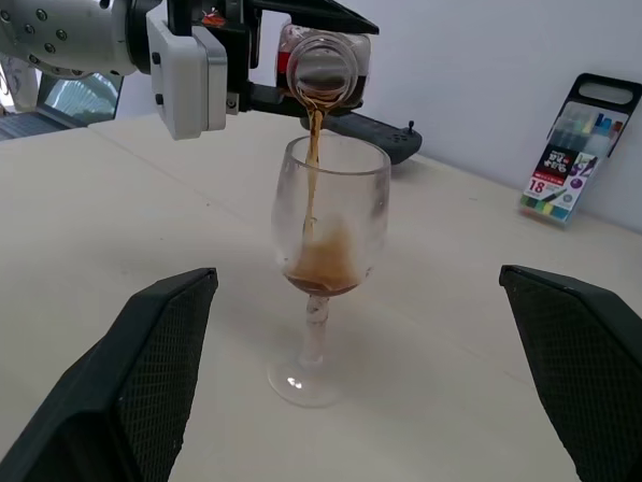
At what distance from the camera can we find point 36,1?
224mm

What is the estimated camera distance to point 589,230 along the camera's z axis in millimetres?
566

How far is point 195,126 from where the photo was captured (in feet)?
0.652

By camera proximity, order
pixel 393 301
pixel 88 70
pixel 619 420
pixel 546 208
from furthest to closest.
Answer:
pixel 546 208, pixel 393 301, pixel 88 70, pixel 619 420

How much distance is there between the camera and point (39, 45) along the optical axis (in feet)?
0.774

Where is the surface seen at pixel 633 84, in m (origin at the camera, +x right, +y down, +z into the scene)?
(0.387, -0.194, 0.523)

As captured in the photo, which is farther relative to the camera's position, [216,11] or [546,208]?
[546,208]

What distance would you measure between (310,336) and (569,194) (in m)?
0.424

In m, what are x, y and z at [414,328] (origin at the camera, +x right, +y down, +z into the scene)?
(0.081, 0.076, 0.368)

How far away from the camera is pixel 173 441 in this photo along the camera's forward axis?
2.95 inches

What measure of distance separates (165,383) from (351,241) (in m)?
0.166

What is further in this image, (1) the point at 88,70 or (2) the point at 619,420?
(1) the point at 88,70

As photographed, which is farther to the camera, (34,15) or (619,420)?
(34,15)

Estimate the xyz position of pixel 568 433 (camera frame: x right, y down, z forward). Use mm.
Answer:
(45, 35, 77)

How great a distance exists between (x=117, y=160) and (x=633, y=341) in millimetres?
629

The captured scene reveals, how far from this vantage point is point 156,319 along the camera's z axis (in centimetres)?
7.1

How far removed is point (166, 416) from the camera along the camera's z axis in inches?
2.81

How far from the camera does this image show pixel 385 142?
61.7 cm

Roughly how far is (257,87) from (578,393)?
0.240m

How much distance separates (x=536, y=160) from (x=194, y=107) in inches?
22.78

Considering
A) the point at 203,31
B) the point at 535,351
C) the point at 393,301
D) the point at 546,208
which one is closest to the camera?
the point at 535,351

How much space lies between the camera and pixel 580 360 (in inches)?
2.93

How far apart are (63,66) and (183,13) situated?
112 mm
